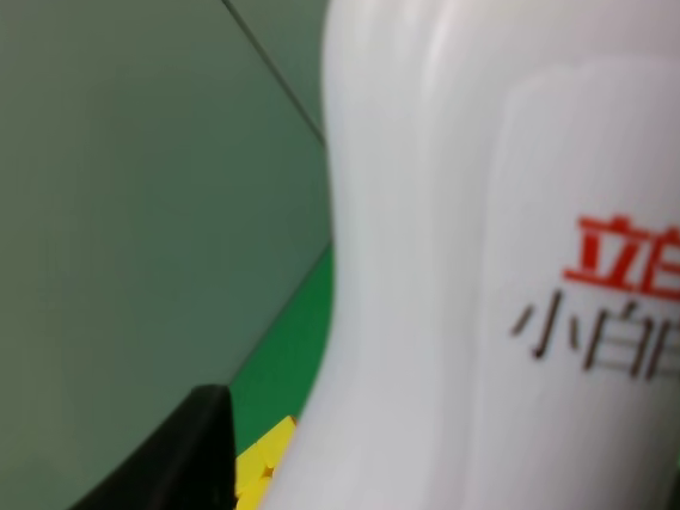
Question: What's the depth to the spot at <83, 330>?
Answer: 383 mm

Question: distance from camera to the spot at <190, 177>?
Answer: 397 mm

Question: What's the z-distance of the spot at <291, 30> from the camera?
Answer: 416 mm

Question: Which has more distance from the camera: the spot at <35, 147> or the spot at <155, 238>?
Answer: the spot at <155, 238>

Question: What's the distance from my viewpoint to the spot at <16, 376>?
Answer: 367 mm

Question: dist the spot at <83, 330> to the spot at <176, 364>?
Answer: 63 mm

